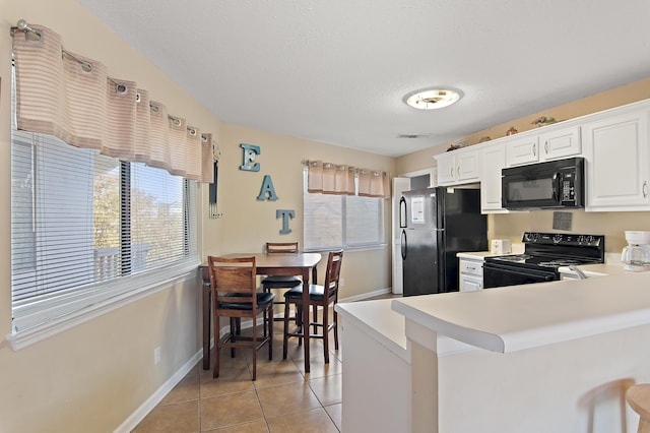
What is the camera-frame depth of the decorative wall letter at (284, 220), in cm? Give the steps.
Opposite edges: (285, 209), (285, 234)
Actual size across the view ≈ 33.2 cm
Size in the image = 234 − 209 = 25 px
Focal length ≈ 320 px
Distance = focal length × actual size / size in the image = 320 × 33.2 / 25 = 425.0 cm
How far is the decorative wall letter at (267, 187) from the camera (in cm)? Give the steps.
Opposite edges: (267, 174), (267, 200)
Actual size across the view ≈ 33.0 cm
Size in the image = 200 − 174 = 26 px
Distance = focal length × actual size / size in the image = 320 × 33.0 / 26 = 406.2 cm
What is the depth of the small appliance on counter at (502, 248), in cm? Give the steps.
Opposite edges: (490, 246), (511, 246)
Actual size across the view ≈ 23.9 cm
Size in the image = 511 − 490 = 21 px
Distance = focal length × actual size / size in the image = 320 × 23.9 / 21 = 364.2 cm
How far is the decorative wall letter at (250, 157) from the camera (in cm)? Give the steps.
Opposite edges: (250, 144), (250, 171)
Actual size across the view ≈ 33.5 cm
Size in the image = 171 − 144 = 27 px
Distance = focal length × actual size / size in the image = 320 × 33.5 / 27 = 397.0 cm
